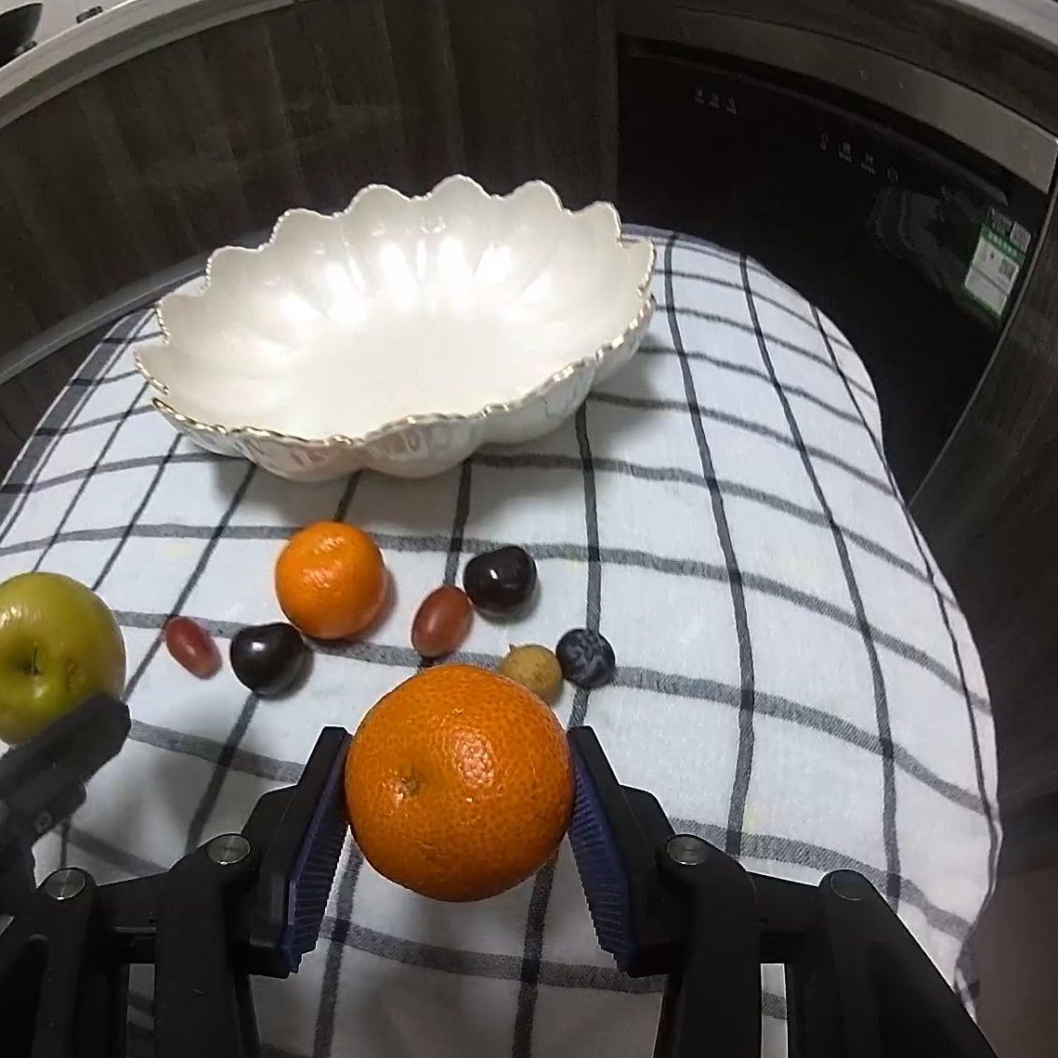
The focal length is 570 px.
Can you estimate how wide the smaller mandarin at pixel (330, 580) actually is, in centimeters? 4.3 cm
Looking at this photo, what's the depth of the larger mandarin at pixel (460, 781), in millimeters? 91 mm
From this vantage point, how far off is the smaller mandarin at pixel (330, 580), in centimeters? 20.4 cm
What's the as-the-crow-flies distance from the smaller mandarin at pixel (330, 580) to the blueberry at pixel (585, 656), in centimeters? 9.5 cm
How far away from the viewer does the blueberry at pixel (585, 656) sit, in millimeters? 194 mm
